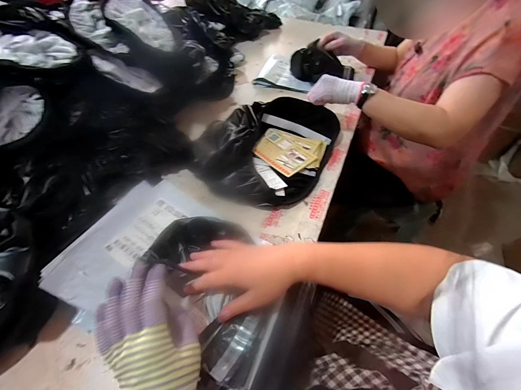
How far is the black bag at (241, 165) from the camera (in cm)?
56.4
